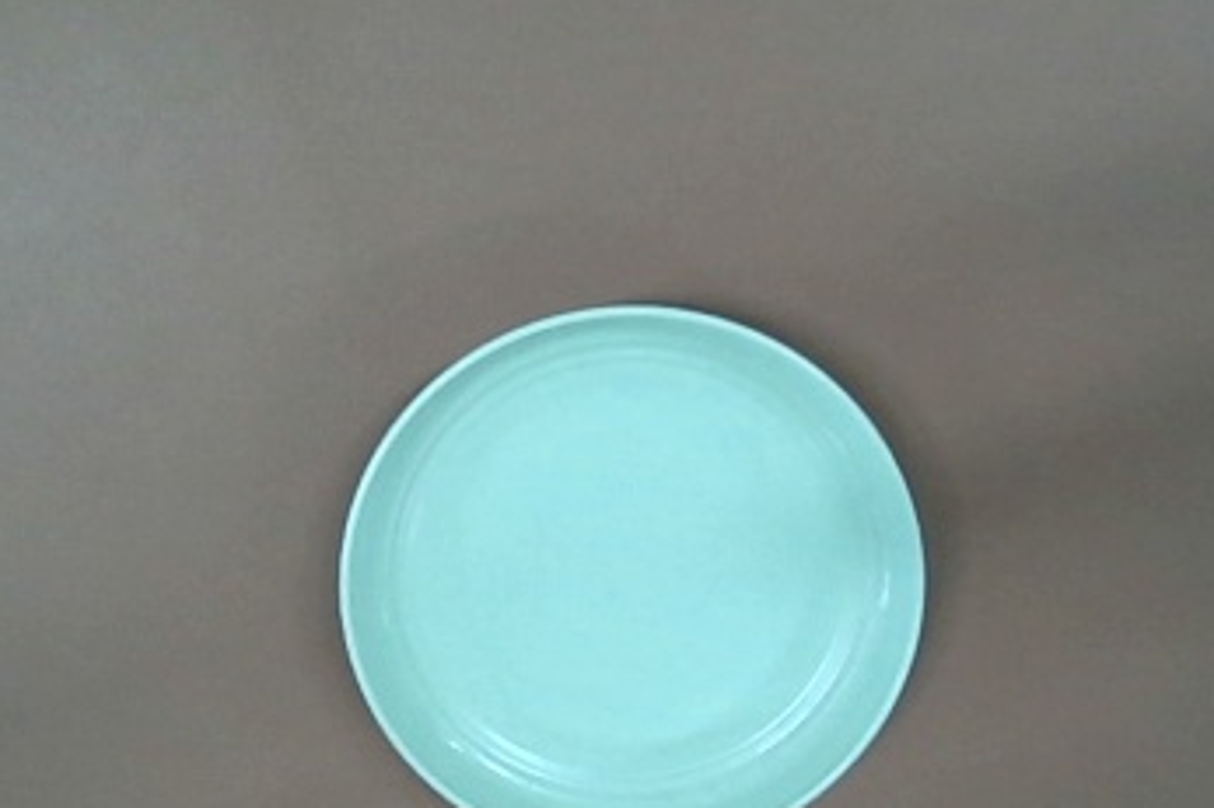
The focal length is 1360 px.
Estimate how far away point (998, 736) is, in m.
0.50
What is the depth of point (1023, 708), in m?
0.50
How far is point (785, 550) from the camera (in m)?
0.48
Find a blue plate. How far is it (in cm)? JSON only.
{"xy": [631, 557], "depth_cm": 47.8}
